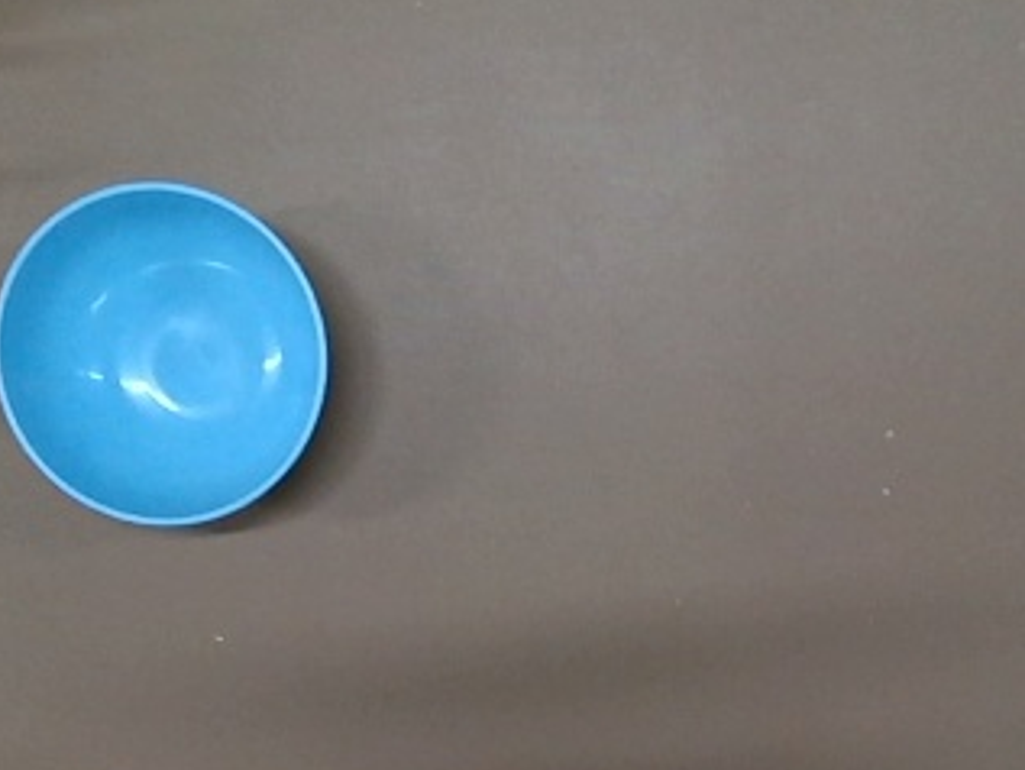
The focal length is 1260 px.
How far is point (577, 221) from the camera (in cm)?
52.9
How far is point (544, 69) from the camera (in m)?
0.521
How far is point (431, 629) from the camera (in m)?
0.556
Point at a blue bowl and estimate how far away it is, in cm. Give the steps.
Pixel: (163, 360)
Opposite edges: (160, 182), (160, 525)
Apparent size = 525 - 182 = 343 px
True size ≈ 13.7 cm
Depth = focal length × true size / apparent size = 1260 × 13.7 / 343 = 50.3 cm
